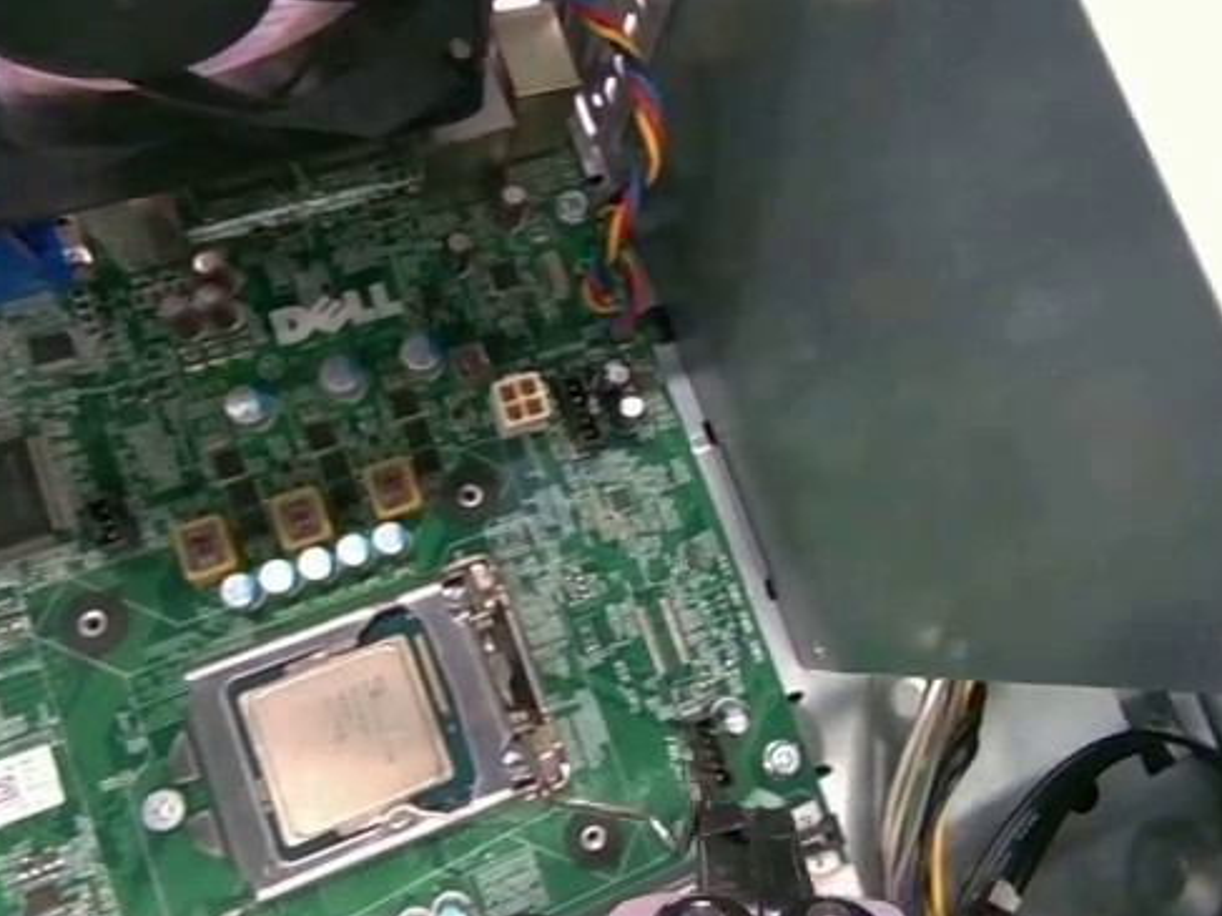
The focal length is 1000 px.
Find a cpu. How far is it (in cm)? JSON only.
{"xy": [347, 736], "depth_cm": 18.9}
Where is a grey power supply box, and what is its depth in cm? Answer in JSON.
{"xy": [1014, 242], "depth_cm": 11.5}
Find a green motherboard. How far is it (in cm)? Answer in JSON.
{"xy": [114, 465], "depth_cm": 19.4}
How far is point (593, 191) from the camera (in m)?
0.233
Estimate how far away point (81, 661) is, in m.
0.186
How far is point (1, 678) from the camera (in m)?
0.183
